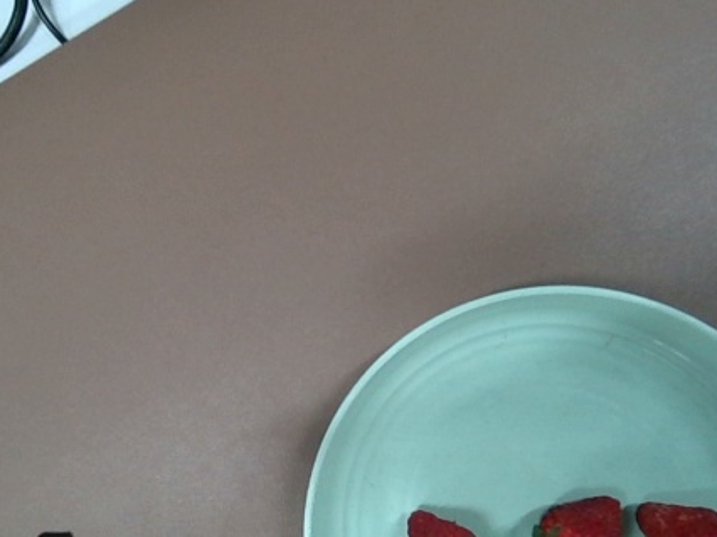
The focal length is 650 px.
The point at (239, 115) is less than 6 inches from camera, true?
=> No
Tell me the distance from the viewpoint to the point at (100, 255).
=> Around 11.9 inches
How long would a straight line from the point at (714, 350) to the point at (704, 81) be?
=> Around 4.6 inches
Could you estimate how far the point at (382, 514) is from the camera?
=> Around 10.6 inches
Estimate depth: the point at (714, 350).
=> Around 10.0 inches
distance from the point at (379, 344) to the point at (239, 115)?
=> Around 4.9 inches
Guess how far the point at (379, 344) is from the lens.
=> Around 11.3 inches
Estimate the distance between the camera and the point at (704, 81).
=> Around 11.5 inches
